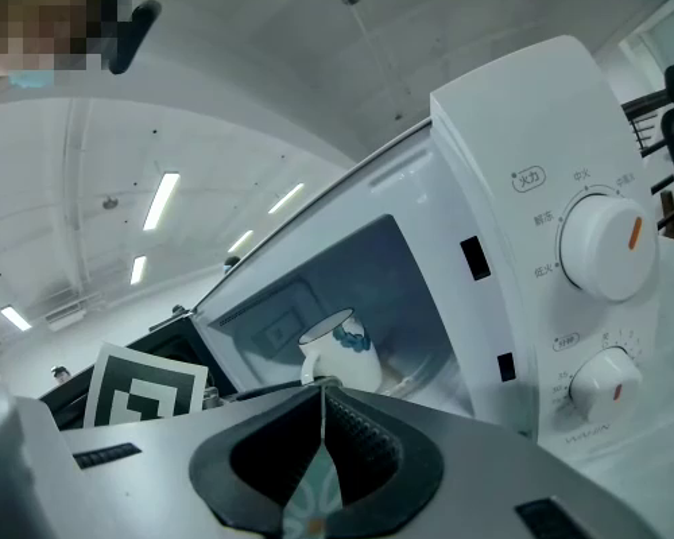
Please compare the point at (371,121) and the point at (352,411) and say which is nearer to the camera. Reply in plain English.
Of the point at (371,121) and the point at (352,411), the camera is closer to the point at (352,411).
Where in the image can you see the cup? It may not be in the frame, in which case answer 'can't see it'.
(340,351)
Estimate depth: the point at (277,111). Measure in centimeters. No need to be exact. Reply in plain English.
The estimated depth of the point at (277,111) from the camera is 136cm.
